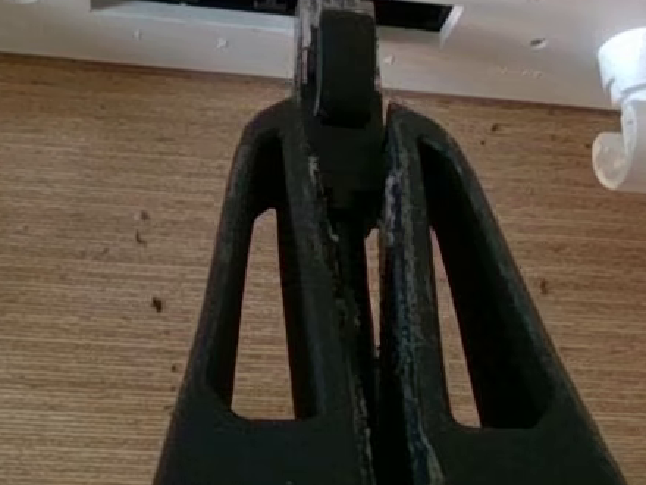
estimated 3D distance, pixel 629,281 to pixel 112,381: 8.5 centimetres.
distance from camera to pixel 37,300: 14.2 centimetres.
nearest to cam (pixel 472,118|pixel 118,357): Pixel 118,357.
pixel 77,413/pixel 629,281 farther from lens: Pixel 629,281.
pixel 93,99 distance to camera: 15.6 centimetres.
camera-to-pixel 112,381 distance: 14.1 centimetres.
